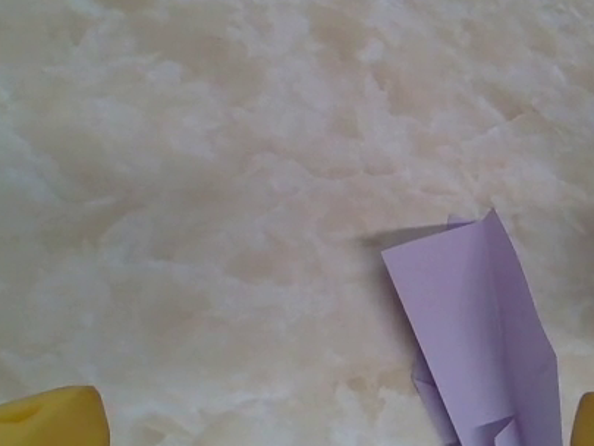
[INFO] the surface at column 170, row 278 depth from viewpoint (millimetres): 272
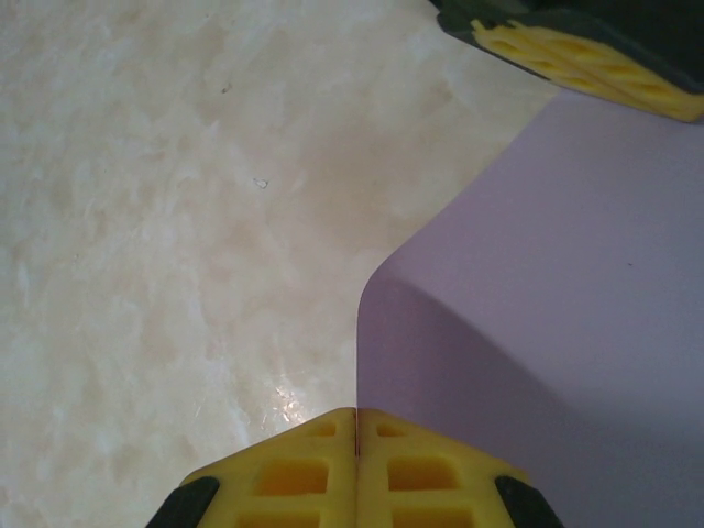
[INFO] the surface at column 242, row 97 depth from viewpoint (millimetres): 187
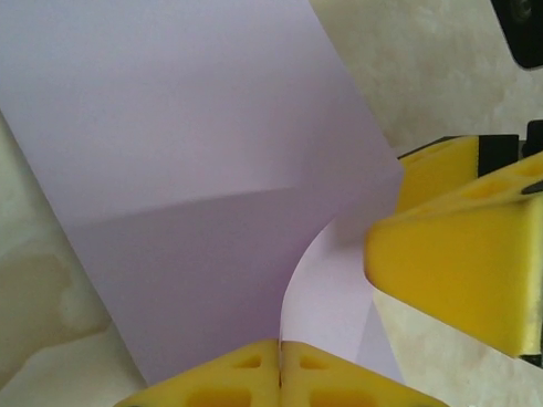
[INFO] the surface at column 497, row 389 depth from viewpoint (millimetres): 229
